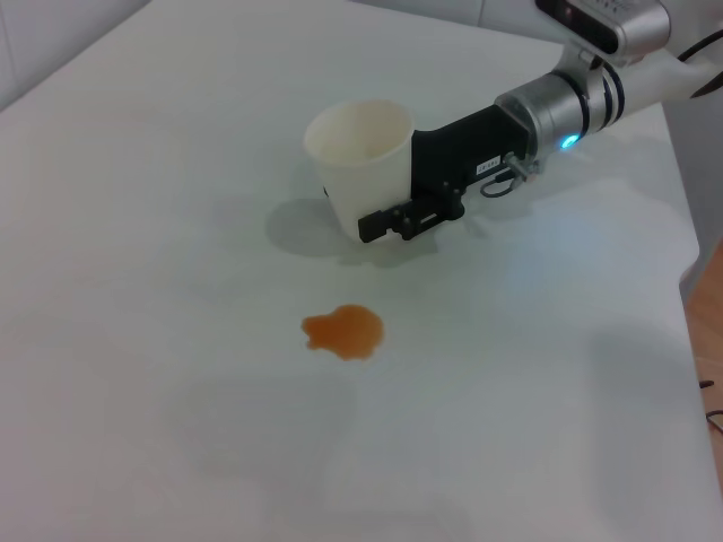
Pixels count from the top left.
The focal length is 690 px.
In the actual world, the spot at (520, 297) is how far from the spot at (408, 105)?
28.3 centimetres
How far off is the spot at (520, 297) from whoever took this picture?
49.7 centimetres
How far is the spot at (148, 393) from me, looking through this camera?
39.2 centimetres
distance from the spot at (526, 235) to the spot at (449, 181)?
11.6 centimetres
